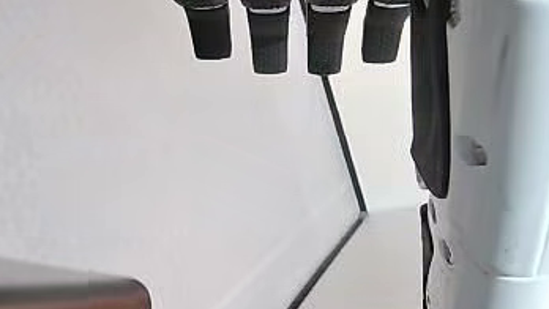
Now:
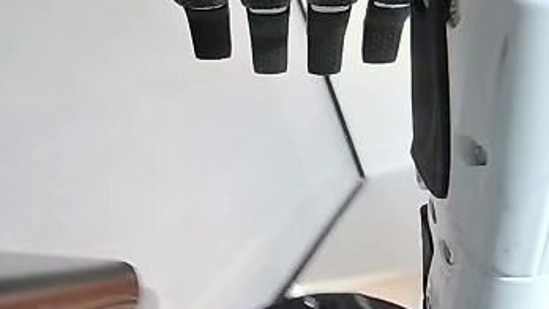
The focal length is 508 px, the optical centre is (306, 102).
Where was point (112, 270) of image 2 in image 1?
[118, 287]
